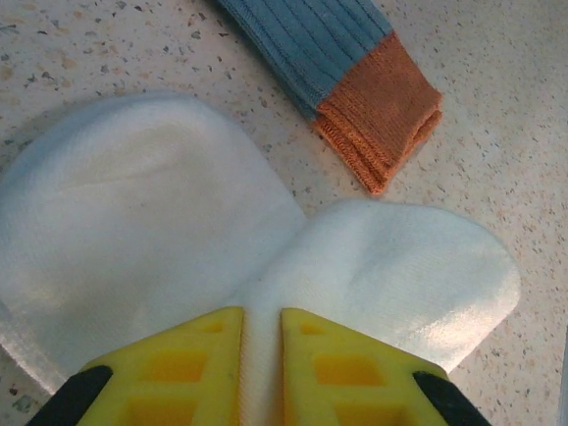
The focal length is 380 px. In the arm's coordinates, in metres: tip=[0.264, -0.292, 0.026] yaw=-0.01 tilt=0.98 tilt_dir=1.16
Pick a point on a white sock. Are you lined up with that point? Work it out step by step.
White sock: pixel (137, 220)
Going straight down, the gripper lands at: (260, 330)
Gap right in the picture ≈ -0.029 m
Gap up in the picture ≈ 0.028 m
Picture right, in the arm's axes = (cos(yaw), sin(yaw)) = (cos(-0.01), sin(-0.01)) = (1.000, -0.010)
Picture up, in the arm's axes = (-sin(yaw), cos(yaw)) = (0.010, 1.000)
Move = gap right × picture right + gap up × picture up = -0.029 × (1.000, -0.010) + 0.028 × (0.010, 1.000) = (-0.029, 0.028) m
Target = tip + move = (0.264, -0.292) + (-0.029, 0.028) = (0.235, -0.264) m
Length of the move = √((-0.029)² + 0.028²) = 0.040 m
Lined up (within 0.02 m)? 0.040 ≥ 0.02, so no
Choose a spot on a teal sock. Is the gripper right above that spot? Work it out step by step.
Teal sock: pixel (304, 14)
Going straight down, the gripper lands at: (260, 330)
Gap right in the picture ≈ 0.024 m
Gap up in the picture ≈ 0.122 m
Picture right, in the arm's axes = (cos(yaw), sin(yaw)) = (cos(-0.01), sin(-0.01)) = (1.000, -0.010)
Picture up, in the arm's axes = (-sin(yaw), cos(yaw)) = (0.010, 1.000)
Move = gap right × picture right + gap up × picture up = 0.024 × (1.000, -0.010) + 0.122 × (0.010, 1.000) = (0.025, 0.122) m
Target = tip + move = (0.264, -0.292) + (0.025, 0.122) = (0.289, -0.170) m
Length of the move = √(0.025² + 0.122²) = 0.125 m
Lined up (within 0.02 m)? 0.125 ≥ 0.02, so no
